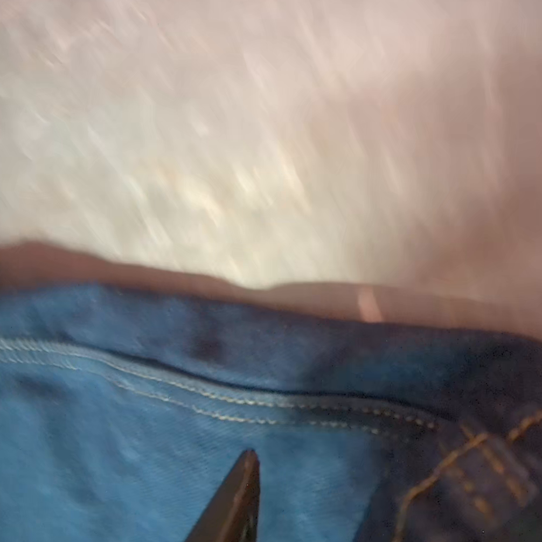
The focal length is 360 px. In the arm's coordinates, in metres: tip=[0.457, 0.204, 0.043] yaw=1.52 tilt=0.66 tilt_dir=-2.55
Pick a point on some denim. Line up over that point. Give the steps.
Denim: pixel (47, 422)
Going straight down, the gripper lands at: (345, 450)
Error right in the picture ≈ -0.124 m
Error up in the picture ≈ -0.006 m, ignoring height (the point only appears above the landing spot because of the viewpoint)
Picture right, in the arm's axes = (cos(yaw), sin(yaw)) = (cos(1.52), sin(1.52)) = (0.051, 0.999)
Picture up, in the arm's axes = (-sin(yaw), cos(yaw)) = (-0.999, 0.051)
Move = error right * picture right + error up * picture up = -0.124 * (0.051, 0.999) + (-0.006) * (-0.999, 0.051) = (0.000, -0.124) m
Target = tip + move = (0.457, 0.204) + (0.000, -0.124) = (0.457, 0.080) m
Length of the move = sqrt(0.000^2 + (-0.124)^2) = 0.124 m
Lined up before moving (within 0.02 m)? 0.124 >= 0.02, so no
